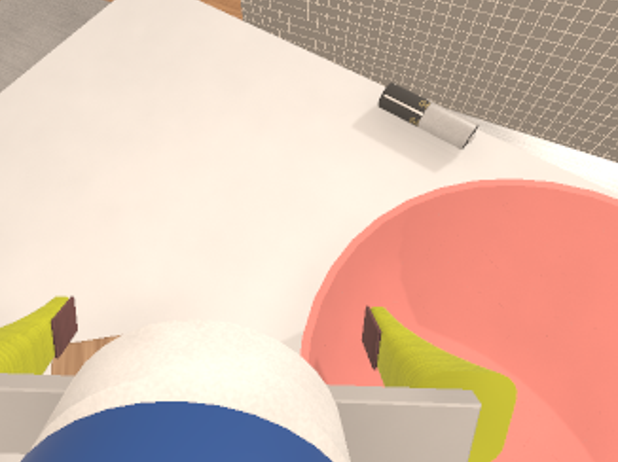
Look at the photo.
Query: How far is the bowl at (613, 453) displaced vertically from the end effector's aim, in the end effector frame? Give it in cm.
Result: down 5.1
Query: What planar nudge makes the fingers point straight at the battery? Give it in cm.
Result: right 10.0, up 5.9
Query: up or down, gripper frame, gripper line to point (594, 203), how far
Give it in cm.
Result: up 3.4
